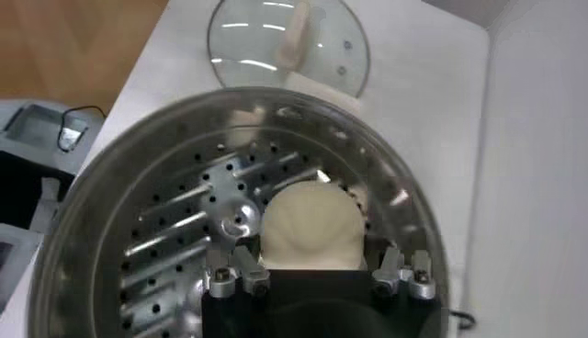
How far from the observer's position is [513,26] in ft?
1.836

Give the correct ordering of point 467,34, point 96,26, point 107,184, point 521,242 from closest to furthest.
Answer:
point 107,184 < point 521,242 < point 467,34 < point 96,26

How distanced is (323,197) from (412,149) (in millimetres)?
345

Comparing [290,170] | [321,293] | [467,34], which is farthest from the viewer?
[467,34]

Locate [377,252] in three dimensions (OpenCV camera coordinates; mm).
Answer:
(52, 53, 196)

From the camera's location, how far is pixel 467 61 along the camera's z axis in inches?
23.07

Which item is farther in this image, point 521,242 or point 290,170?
point 521,242

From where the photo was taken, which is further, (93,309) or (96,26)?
(96,26)

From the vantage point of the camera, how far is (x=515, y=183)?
1.461ft

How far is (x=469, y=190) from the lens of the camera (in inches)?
20.28

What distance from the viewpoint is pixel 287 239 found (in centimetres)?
21.5

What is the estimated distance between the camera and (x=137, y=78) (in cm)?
45.8

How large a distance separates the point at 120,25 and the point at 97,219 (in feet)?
4.166

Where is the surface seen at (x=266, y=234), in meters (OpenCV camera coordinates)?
(-0.023, 0.047, 0.222)

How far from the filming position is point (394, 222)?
276mm

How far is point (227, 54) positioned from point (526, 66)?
1.633 ft

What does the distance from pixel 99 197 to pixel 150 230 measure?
0.190 feet

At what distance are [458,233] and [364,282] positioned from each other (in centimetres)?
41.2

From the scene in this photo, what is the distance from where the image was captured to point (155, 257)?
27.1cm

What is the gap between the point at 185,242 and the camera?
27.9 centimetres

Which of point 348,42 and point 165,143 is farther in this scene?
point 348,42

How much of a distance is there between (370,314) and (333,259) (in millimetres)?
82

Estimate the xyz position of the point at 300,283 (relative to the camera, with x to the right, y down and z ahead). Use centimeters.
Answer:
(0.2, 5.7, 15.3)
